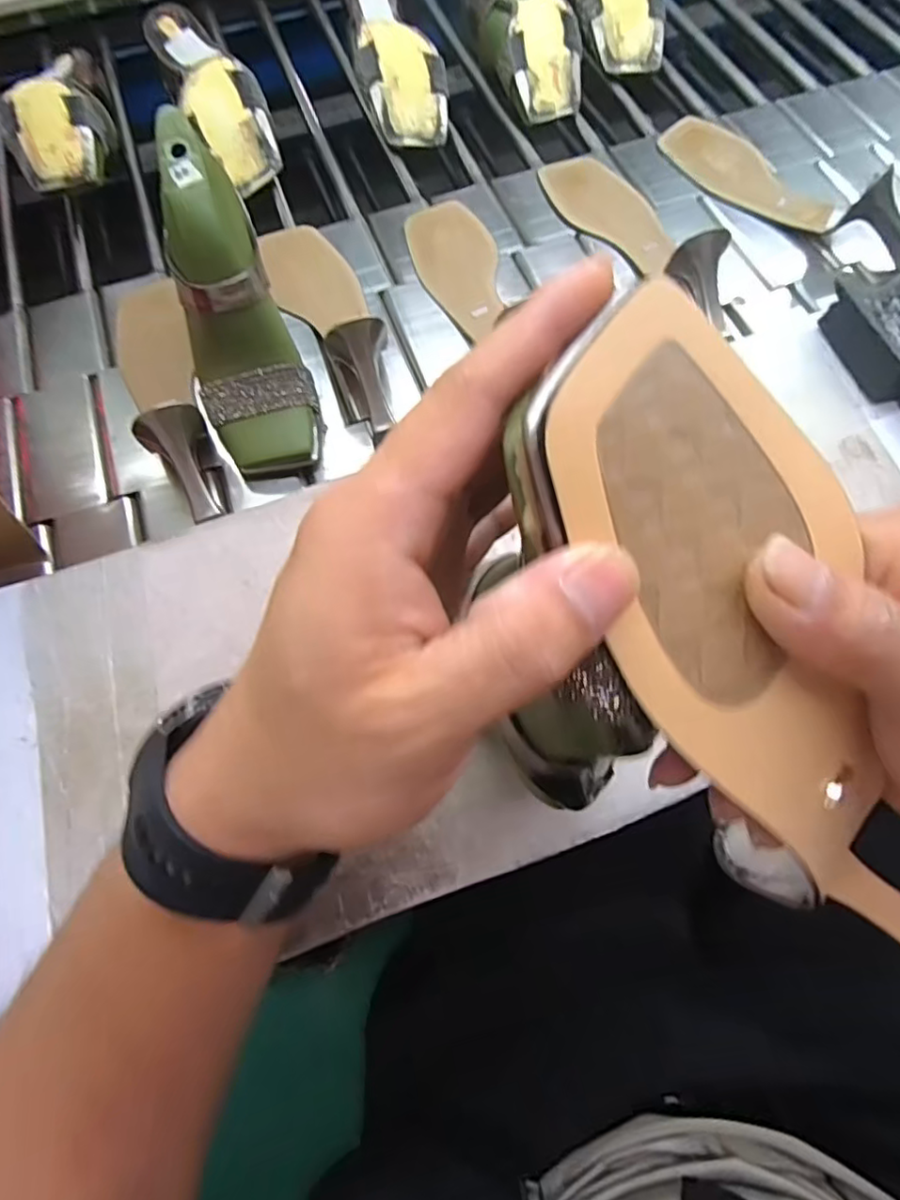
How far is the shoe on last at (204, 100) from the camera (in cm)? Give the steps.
Endpoints: (155, 7), (275, 181)
Actual size: about 20.9 cm
Apparent size = sqrt((275 - 155)^2 + (181 - 7)^2) = 211 px
Focal length: about 610 px
Depth = focal length * actual size / apparent size = 610 * 20.9 / 211 = 60.4 cm
